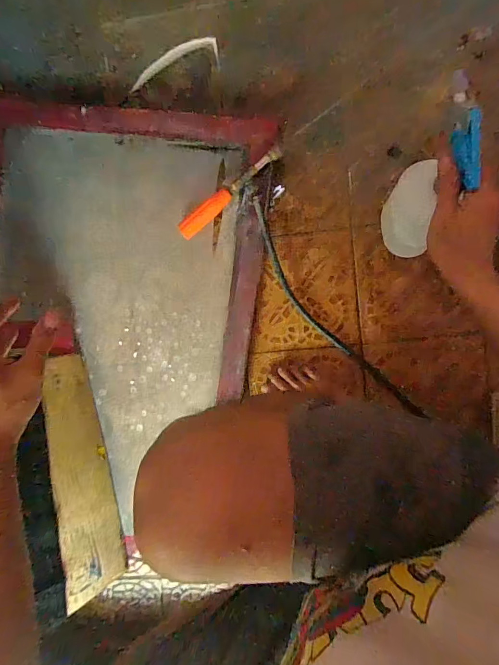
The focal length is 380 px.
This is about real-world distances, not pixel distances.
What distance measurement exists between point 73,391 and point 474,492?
0.66m

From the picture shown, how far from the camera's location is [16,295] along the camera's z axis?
613 mm

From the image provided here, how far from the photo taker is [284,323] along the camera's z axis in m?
0.66

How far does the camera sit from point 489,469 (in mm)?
597

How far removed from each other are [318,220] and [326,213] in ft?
0.06

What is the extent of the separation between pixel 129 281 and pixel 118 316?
0.07 m

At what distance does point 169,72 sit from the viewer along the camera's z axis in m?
0.67

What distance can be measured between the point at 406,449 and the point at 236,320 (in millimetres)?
356

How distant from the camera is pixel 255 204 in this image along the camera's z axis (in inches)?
24.52

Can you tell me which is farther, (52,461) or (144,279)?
(144,279)

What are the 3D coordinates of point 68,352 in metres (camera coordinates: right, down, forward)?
(-0.306, 0.034, 0.652)

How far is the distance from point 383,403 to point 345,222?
0.31 meters

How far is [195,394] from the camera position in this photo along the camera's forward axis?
25.77 inches

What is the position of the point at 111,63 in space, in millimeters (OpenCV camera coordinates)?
(-248, -484, 690)

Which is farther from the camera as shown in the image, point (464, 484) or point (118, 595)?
point (118, 595)

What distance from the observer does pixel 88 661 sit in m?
0.62

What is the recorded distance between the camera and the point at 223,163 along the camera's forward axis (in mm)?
640

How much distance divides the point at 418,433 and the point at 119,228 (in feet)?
2.11

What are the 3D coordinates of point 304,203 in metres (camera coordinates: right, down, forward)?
(0.093, -0.218, 0.649)

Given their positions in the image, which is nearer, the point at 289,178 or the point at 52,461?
the point at 52,461

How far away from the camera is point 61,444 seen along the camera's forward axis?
2.001 feet
